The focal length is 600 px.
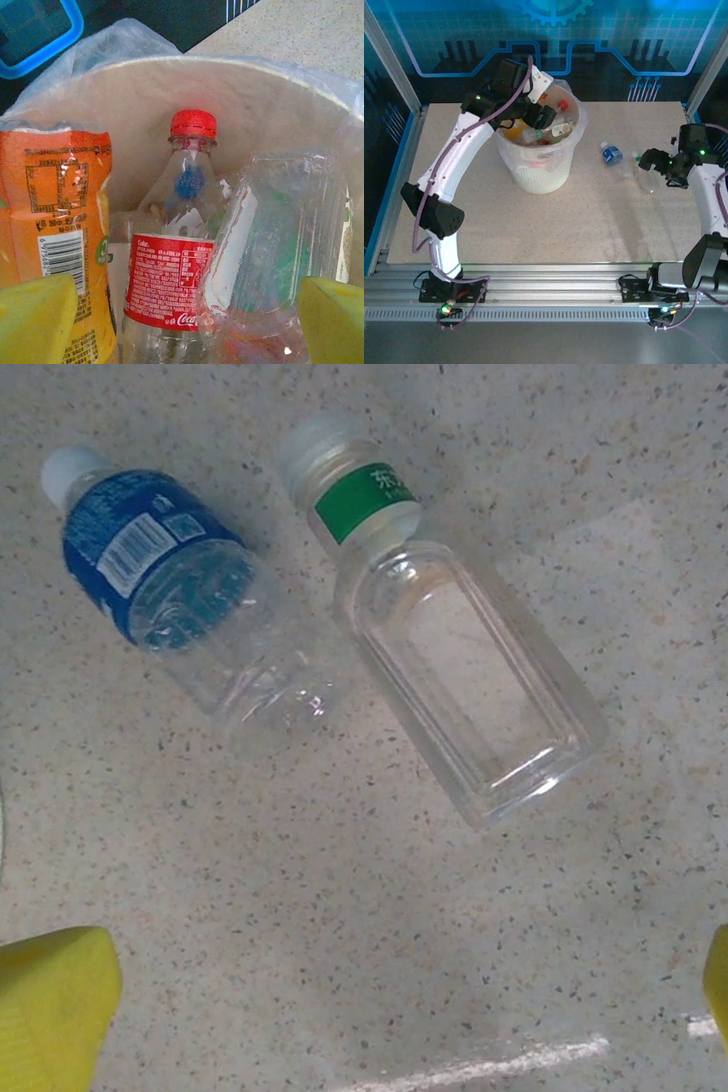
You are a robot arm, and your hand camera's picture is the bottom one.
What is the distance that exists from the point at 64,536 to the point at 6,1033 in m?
0.221

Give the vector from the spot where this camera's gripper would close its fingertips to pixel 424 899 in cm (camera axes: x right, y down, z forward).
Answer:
(1.9, 4.1, 16.8)

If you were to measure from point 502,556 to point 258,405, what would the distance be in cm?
13.8

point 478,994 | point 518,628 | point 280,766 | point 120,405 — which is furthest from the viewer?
point 120,405

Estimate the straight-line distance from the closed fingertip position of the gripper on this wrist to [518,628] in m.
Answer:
0.132

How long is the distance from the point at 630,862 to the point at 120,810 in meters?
0.248

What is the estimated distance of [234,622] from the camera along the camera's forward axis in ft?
0.742

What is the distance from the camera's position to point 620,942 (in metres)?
0.233

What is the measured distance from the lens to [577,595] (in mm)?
236

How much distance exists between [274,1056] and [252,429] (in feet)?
0.985

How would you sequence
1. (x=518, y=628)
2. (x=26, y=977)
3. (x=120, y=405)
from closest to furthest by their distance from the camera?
(x=26, y=977) < (x=518, y=628) < (x=120, y=405)

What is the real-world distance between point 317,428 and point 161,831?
0.203 meters

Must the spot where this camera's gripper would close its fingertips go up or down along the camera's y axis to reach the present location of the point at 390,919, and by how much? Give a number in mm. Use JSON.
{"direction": "down", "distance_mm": 51}

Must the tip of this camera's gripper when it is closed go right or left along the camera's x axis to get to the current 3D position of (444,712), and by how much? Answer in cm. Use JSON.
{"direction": "right", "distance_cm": 2.0}

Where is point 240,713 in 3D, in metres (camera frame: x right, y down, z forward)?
(-0.048, -0.006, 0.234)

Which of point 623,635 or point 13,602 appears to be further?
point 13,602

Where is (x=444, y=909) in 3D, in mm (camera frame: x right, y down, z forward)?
(36, 79, 257)

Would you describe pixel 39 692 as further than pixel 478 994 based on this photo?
Yes

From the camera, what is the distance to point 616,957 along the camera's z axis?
0.233 m

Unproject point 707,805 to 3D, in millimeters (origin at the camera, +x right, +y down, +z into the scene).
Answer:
(133, 30, 221)

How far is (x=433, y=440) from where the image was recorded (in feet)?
0.833

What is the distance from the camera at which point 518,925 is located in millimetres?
247

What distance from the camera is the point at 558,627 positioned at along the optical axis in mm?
238

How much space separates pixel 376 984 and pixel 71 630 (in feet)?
0.783

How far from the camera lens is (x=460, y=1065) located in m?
0.257

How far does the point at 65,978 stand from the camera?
0.271ft

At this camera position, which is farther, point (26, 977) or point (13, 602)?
point (13, 602)
